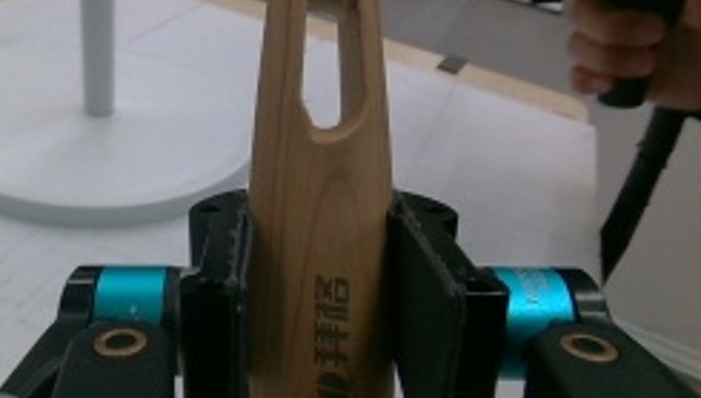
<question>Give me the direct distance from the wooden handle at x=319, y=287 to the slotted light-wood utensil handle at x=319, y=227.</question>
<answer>0.008 meters</answer>
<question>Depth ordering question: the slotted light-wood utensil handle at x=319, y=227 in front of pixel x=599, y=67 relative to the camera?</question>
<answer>yes</answer>
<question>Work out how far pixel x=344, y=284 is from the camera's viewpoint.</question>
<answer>0.082 meters</answer>
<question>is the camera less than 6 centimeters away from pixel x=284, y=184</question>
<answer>no</answer>
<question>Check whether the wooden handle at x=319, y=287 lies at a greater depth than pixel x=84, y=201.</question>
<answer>no</answer>
